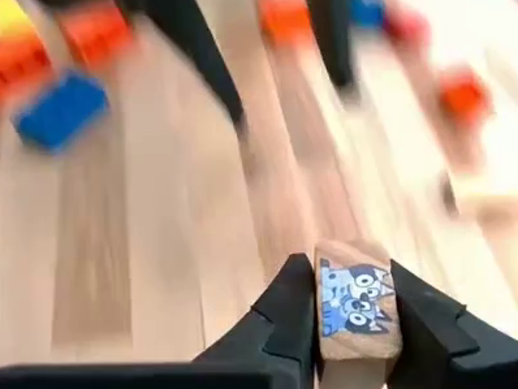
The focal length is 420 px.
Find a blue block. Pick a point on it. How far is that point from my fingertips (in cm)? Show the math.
Where the fingertips would meet: at (347, 275), depth ≈ 10.9 cm
Blue block: at (72, 103), depth ≈ 32.3 cm
Forward = object depth - fingertip depth = 32.3 - 10.9 = 21.4 cm
Right of the fingertips ≈ -19.0 cm
Down from the fingertips ≈ -9.5 cm
Distance = √(forward² + right² + down²) = √(21.4² + (-19.0)² + (-9.5)²) = 30.2 cm
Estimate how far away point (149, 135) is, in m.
0.341
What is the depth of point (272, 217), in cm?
31.7
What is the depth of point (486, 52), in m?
0.457
